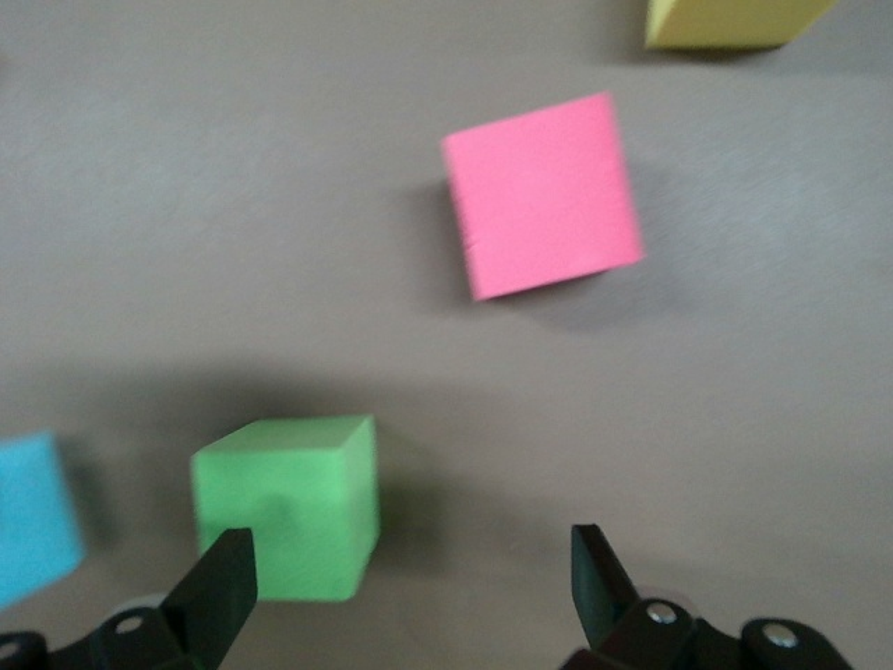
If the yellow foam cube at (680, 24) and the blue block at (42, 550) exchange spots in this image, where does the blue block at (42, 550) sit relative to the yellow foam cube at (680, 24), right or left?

right

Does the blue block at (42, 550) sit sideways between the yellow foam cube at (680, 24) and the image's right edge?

no

